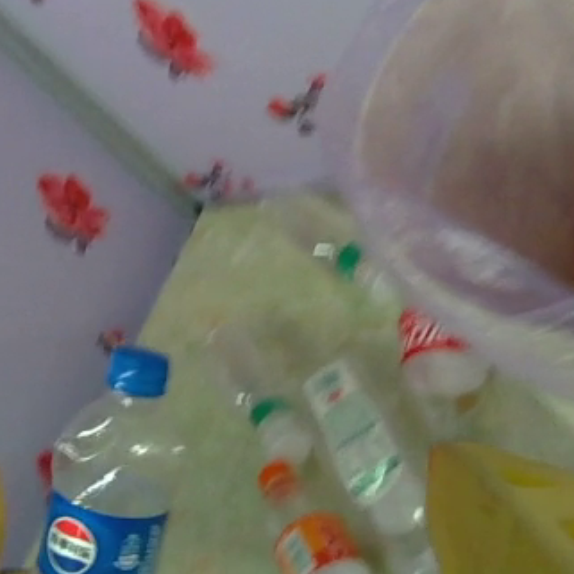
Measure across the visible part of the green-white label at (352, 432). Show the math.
Actual span ≈ 4.6 cm
Opposite edges: (328, 445), (382, 418)
Apparent span = √((382 - 328)² + (445 - 418)²) = 60 px
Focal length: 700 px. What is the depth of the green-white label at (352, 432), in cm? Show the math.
Depth = focal length × actual span / apparent span = 700 × 4.6 / 60 = 53.7 cm
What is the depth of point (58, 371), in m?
0.892
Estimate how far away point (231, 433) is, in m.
0.670
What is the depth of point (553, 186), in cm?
38.8
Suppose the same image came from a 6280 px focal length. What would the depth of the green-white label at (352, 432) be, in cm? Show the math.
Depth = focal length × actual span / apparent span = 6280 × 4.6 / 60 = 481.5 cm
